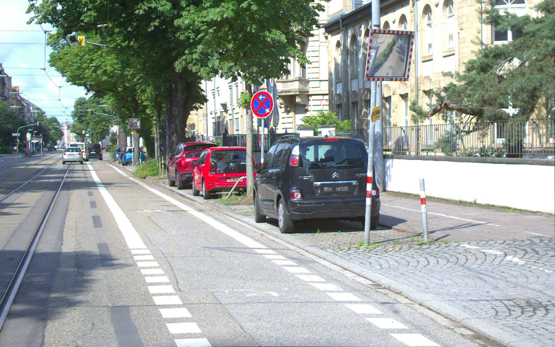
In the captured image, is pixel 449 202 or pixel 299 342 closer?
pixel 299 342

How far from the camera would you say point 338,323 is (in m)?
9.01

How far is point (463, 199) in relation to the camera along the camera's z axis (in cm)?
2223

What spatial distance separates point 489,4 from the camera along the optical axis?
3698 cm

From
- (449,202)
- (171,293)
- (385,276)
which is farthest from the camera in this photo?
(449,202)

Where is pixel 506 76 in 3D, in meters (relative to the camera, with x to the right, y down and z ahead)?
(7.27, -2.93, 31.26)

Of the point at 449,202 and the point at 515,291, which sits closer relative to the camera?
the point at 515,291

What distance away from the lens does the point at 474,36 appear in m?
37.1

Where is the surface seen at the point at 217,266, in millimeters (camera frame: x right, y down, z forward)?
(-742, 1226, 12707)

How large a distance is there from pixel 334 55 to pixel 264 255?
174 ft

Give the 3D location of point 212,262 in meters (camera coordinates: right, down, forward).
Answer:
(-0.84, 1.22, 13.09)

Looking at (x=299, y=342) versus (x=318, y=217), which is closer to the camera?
(x=299, y=342)

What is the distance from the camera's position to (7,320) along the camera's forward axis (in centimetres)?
884

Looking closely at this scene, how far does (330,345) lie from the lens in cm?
798

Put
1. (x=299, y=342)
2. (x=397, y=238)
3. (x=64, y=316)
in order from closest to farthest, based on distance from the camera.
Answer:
(x=299, y=342) → (x=64, y=316) → (x=397, y=238)

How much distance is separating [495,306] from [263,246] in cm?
604

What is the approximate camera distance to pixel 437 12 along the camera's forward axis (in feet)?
137

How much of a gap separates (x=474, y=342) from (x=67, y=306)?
3836 millimetres

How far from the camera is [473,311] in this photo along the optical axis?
964 cm

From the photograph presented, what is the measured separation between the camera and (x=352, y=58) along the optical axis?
54246mm

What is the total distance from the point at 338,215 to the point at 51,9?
31.6 metres

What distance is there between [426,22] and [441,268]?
101 ft

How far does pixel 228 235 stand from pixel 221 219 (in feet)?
13.2
